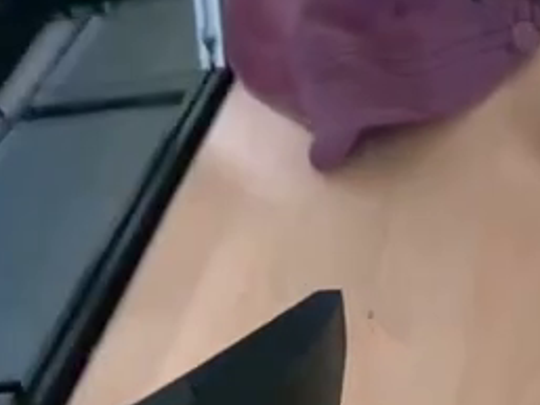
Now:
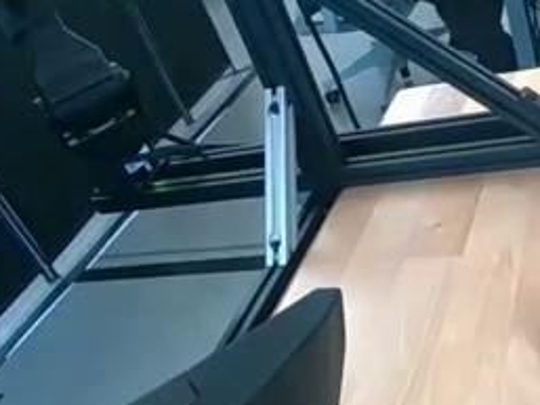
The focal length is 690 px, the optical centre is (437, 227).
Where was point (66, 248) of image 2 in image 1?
[4, 83]
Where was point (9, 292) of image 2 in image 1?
out of view
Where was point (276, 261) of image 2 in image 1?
[212, 63]
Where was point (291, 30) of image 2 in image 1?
out of view
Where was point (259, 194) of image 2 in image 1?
out of view
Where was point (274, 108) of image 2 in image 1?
out of view
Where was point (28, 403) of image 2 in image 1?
out of view
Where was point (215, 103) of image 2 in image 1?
out of view
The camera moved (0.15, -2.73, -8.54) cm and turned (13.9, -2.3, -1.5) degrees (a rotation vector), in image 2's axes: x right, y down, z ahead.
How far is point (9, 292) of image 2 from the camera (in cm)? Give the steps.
In image 1: out of view, so can't triangulate
Estimated depth ≈ 240.6 cm
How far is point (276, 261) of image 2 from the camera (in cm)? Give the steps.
In image 1: (212, 63)
Lens distortion: small
With the camera's turn undone = (212, 63) rotated by (-13.9, 2.3, 1.5) degrees = (250, 229)
Parallax in y = 229 - 261 = -32 px
Pixels from centre = 229 - 227 = 2 px
Depth = (focal length * move down - pixels from centre * move ahead) / parallax = (690 * (-2.73) - 2 * (-8.54)) / (-32) = (-1883.7 - (-17.08)) / (-32) = -1866.62 / (-32) = 58.3 cm
